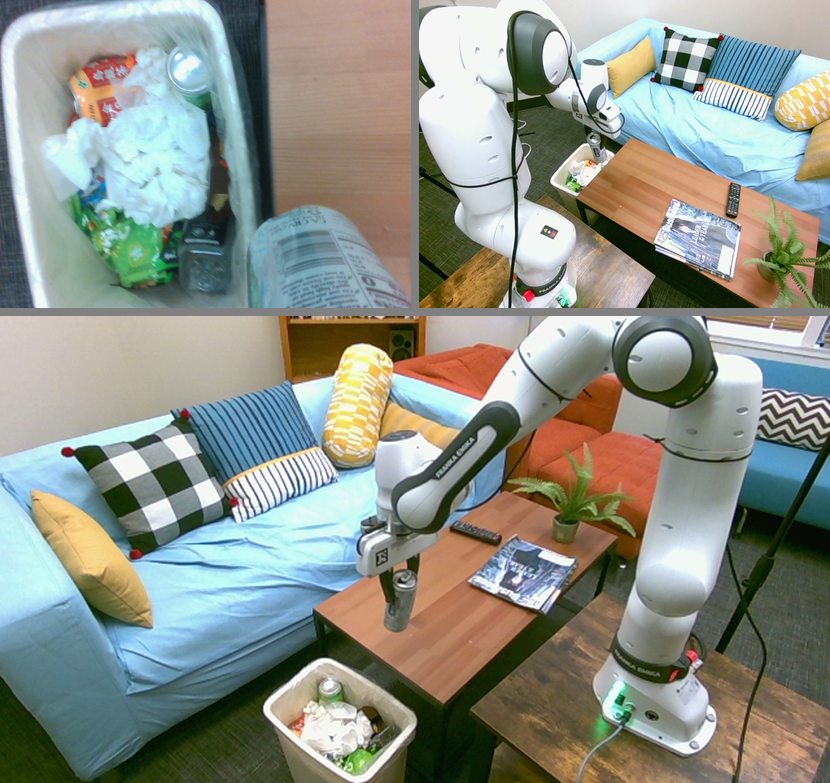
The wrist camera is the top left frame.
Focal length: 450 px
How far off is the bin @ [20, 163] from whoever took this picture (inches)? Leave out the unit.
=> 17.0
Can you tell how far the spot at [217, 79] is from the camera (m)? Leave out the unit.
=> 0.421
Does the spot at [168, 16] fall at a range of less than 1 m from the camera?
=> yes
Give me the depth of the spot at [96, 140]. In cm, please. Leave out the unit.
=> 48.5
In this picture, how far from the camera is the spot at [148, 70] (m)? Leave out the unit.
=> 0.511
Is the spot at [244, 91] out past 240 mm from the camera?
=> yes
